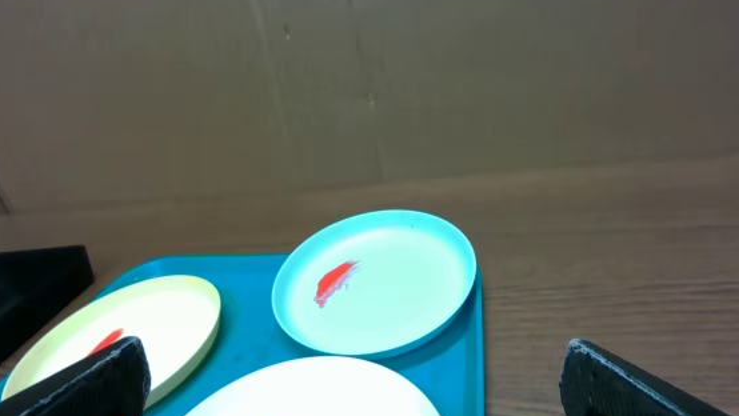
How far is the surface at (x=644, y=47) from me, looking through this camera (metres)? around 0.518 metres
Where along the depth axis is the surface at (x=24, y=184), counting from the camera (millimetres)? around 856 millimetres
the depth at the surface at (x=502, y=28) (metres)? around 0.544 metres
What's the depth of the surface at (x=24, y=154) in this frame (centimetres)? around 81.9 centimetres
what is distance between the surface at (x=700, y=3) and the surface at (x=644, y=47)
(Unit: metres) around 0.063 metres
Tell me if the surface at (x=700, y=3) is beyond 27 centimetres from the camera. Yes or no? yes
